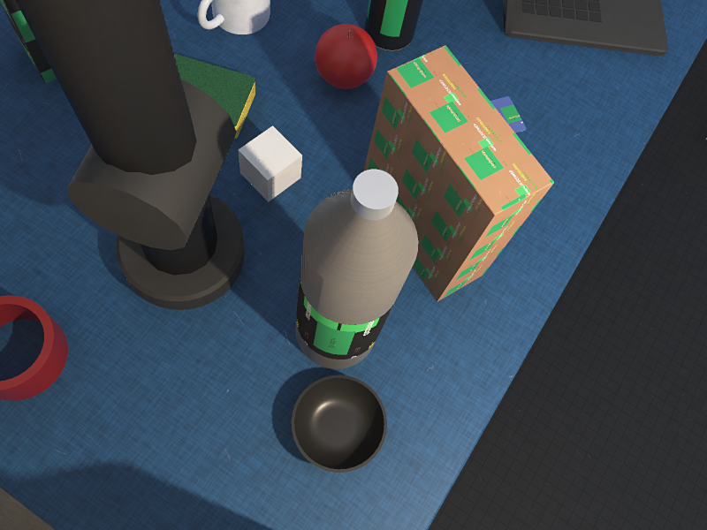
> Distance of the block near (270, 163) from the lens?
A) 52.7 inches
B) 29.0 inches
B
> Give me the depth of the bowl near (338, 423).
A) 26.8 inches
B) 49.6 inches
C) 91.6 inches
A
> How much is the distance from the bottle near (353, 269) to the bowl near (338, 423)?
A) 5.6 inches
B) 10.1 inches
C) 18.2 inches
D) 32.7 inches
B
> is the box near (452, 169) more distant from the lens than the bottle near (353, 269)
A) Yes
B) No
A
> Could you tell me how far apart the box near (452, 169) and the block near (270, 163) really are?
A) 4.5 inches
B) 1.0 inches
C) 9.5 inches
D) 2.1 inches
C
